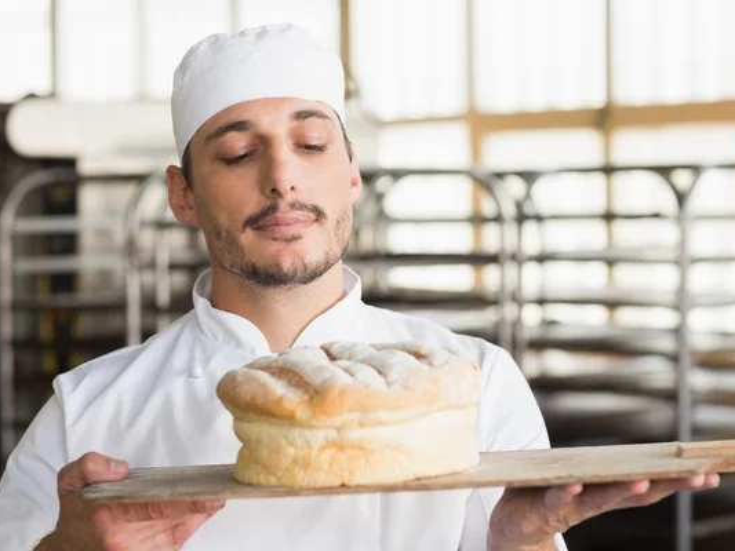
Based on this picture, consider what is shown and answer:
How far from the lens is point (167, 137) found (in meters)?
5.50

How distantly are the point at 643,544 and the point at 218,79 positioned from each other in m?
3.24

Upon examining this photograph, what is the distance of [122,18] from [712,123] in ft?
17.1

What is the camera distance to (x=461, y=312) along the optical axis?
202 inches

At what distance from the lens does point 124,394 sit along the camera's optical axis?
1748 millimetres

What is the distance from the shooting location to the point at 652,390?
4.51m

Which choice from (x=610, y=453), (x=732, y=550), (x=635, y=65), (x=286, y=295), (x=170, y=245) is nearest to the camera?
(x=610, y=453)

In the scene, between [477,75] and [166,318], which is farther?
[477,75]

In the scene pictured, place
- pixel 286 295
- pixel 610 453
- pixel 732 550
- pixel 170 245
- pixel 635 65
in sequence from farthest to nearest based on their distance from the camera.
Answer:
1. pixel 635 65
2. pixel 170 245
3. pixel 732 550
4. pixel 286 295
5. pixel 610 453

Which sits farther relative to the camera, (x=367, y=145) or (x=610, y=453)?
(x=367, y=145)

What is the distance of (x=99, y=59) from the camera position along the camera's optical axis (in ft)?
34.6

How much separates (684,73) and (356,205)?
9.22 ft

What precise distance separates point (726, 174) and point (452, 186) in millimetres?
1994

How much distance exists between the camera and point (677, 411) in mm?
4142

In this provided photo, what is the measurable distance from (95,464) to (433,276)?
24.3 ft

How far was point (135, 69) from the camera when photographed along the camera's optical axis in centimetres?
1033

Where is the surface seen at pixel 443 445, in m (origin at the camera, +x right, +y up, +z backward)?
(0.08, -0.17, -1.30)

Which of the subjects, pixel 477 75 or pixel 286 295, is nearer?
pixel 286 295

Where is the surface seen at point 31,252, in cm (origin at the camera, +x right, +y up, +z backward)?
(-144, 10, -554)

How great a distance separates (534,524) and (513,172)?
10.9 ft

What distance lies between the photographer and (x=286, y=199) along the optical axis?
5.18ft

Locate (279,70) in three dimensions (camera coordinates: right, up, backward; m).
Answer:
(-0.12, 0.27, -1.74)

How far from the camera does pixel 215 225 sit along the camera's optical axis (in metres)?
1.66
